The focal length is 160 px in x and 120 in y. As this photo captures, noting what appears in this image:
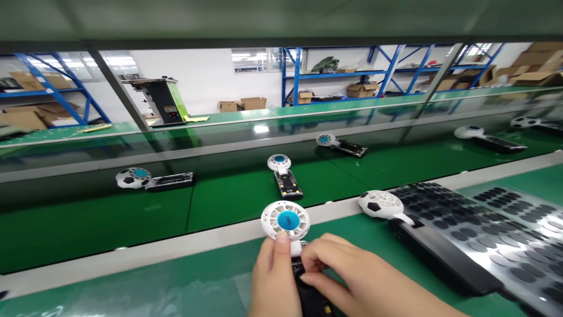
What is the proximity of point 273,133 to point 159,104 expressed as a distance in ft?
11.637

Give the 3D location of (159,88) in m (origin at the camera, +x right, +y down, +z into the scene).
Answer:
(-0.650, -0.498, 0.744)

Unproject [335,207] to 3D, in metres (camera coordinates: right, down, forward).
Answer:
(0.106, 0.131, 0.339)

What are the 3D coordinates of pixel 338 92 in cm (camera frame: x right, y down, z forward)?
(118.1, -186.7, 347.4)

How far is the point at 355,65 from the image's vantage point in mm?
3213

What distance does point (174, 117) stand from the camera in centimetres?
85.6

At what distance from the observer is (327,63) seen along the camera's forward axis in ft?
9.782

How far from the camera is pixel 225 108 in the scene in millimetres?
2532

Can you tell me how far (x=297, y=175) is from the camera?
17.79 inches

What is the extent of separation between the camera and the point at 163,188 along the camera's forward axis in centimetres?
35.4

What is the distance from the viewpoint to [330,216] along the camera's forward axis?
0.312 meters

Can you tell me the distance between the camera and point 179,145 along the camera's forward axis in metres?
0.990

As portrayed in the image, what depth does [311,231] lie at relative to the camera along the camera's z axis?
28.3 centimetres
